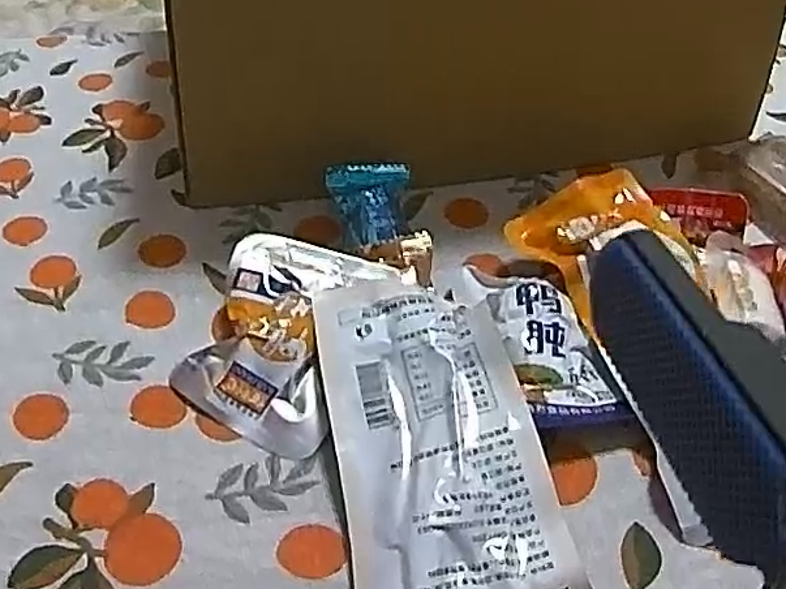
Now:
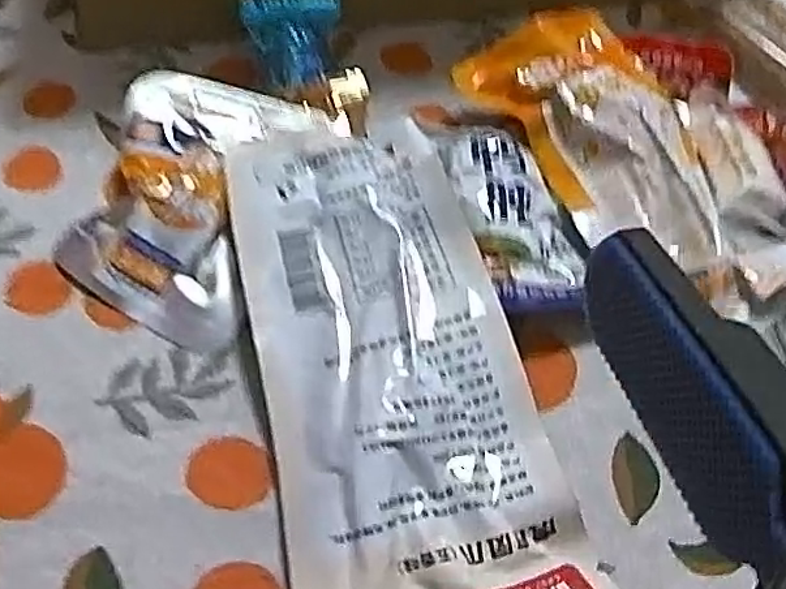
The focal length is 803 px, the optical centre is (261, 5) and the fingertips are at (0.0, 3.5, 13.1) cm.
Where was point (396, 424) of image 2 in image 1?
[444, 512]
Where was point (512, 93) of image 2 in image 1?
[554, 246]
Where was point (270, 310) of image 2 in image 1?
[348, 426]
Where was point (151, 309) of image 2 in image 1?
[252, 425]
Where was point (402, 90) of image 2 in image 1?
[461, 243]
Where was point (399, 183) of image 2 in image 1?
[455, 324]
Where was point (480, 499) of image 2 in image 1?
[509, 572]
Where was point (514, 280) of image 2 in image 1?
[546, 401]
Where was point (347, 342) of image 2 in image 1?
[408, 451]
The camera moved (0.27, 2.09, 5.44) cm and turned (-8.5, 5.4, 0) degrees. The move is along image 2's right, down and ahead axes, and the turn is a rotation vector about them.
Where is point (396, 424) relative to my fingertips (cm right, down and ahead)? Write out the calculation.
Match in image 1: (444, 512)
Lens distortion: too large to triangulate
Depth: about 16.4 cm
Right of the camera: about 3.1 cm
Down from the camera: about 9.6 cm
Offset = (right, down, depth) - fingertips = (3.1, 9.6, 16.4) - (0.0, 3.5, 13.1) = (3.1, 6.1, 3.3) cm
Between the fingers? no
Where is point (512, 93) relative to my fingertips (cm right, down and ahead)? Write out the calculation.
Match in image 1: (554, 246)
Lens distortion: too large to triangulate
Depth: about 26.3 cm
Right of the camera: about 8.6 cm
Down from the camera: about 3.0 cm
Offset = (right, down, depth) - fingertips = (8.6, 3.0, 26.3) - (0.0, 3.5, 13.1) = (8.6, -0.5, 13.2) cm
Between the fingers? no
